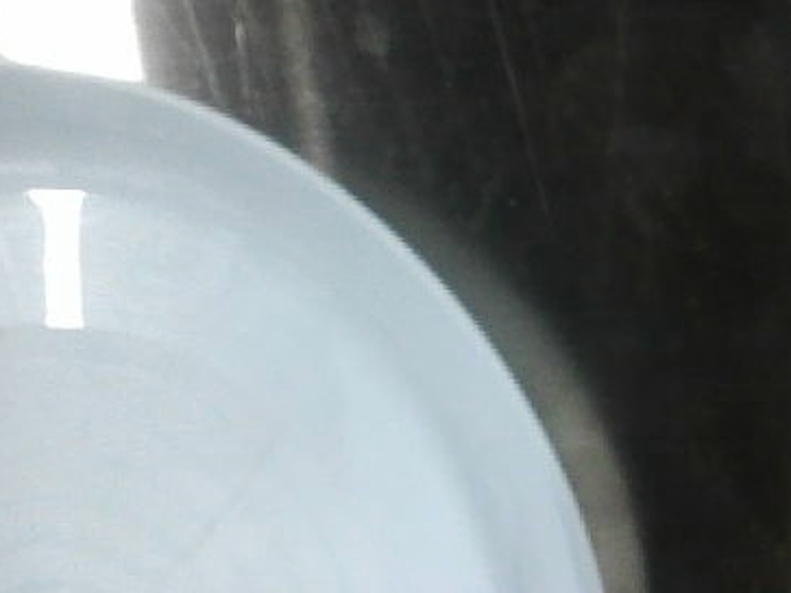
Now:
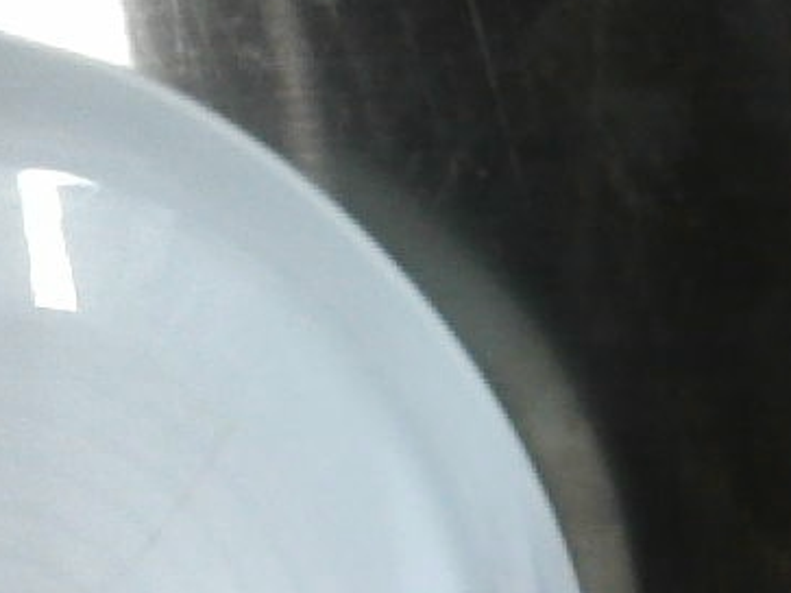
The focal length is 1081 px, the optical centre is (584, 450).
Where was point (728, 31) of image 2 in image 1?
[731, 79]
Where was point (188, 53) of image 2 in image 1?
[253, 95]
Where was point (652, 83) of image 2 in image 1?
[664, 125]
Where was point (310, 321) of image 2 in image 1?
[357, 333]
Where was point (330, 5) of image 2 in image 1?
[380, 55]
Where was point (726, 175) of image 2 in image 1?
[729, 205]
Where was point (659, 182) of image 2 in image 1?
[669, 211]
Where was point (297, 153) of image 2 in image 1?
[346, 185]
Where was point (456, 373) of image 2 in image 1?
[490, 376]
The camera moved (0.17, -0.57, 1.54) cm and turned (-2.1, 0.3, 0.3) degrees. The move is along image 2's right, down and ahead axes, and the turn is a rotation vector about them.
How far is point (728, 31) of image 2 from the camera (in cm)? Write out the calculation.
In image 1: (731, 79)
Lens distortion: small
With the camera's turn undone = (731, 79) rotated by (2.1, -0.3, -0.3) degrees = (725, 34)
Parallax in x = 725 - 728 = -3 px, too small to triangulate
Depth ≈ 13.5 cm
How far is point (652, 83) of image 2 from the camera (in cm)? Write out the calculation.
In image 1: (664, 125)
Lens distortion: small
With the camera's turn undone = (664, 125) rotated by (2.1, -0.3, -0.3) degrees = (657, 81)
Parallax in x = 657 - 652 = 5 px, too small to triangulate
Depth ≈ 13.7 cm
